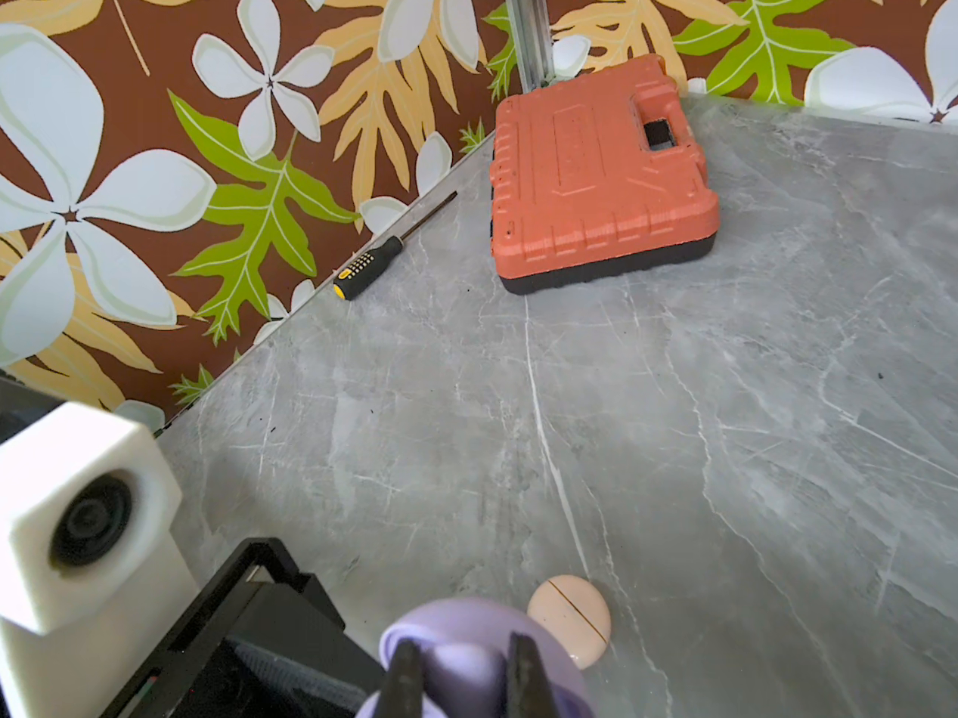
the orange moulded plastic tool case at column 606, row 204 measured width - 19 cm
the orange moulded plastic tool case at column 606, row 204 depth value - 44 cm
